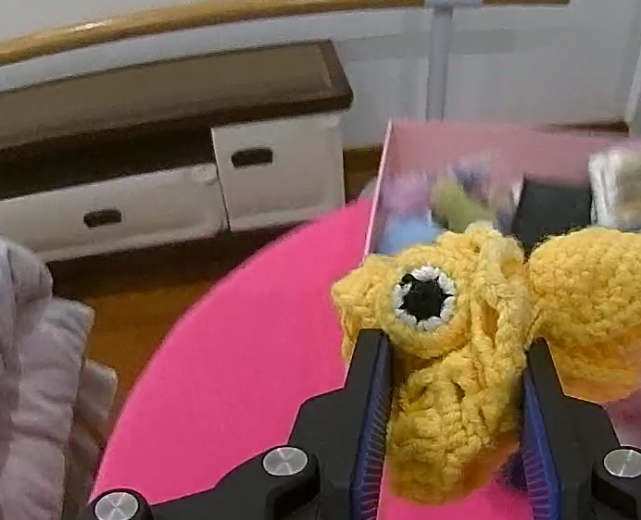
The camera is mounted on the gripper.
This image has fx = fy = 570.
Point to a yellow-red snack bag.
No yellow-red snack bag in this image
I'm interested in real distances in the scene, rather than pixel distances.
Give me the direct distance from the point at column 64, row 119 to the point at column 262, row 128.
~1.6 feet
How far does the camera sit from the yellow crochet toy at column 494, row 301?
~0.4 feet
So which is further, the point at column 368, row 485 or the point at column 457, row 130?
The point at column 457, row 130
So how far away from us is the pink tabletop at column 262, row 375 in this picture?
~1.2 feet
